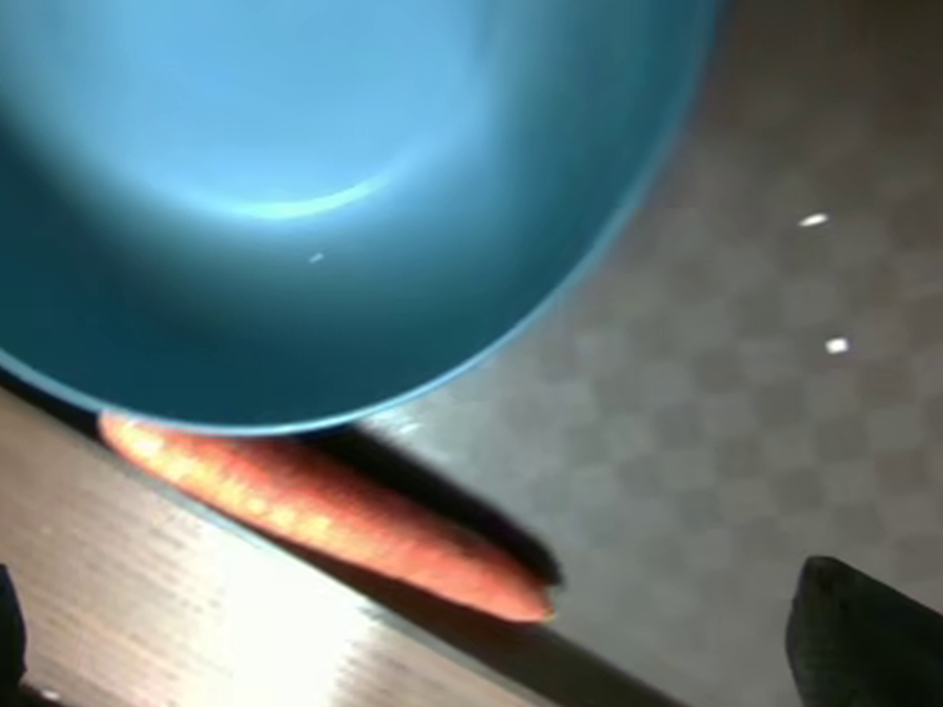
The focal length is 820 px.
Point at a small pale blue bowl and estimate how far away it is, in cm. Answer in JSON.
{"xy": [239, 134], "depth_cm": 21.0}
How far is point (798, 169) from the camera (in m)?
0.19
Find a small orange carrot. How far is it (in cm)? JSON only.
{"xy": [284, 490], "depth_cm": 21.7}
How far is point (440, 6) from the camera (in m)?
0.19
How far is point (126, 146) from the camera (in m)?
0.22
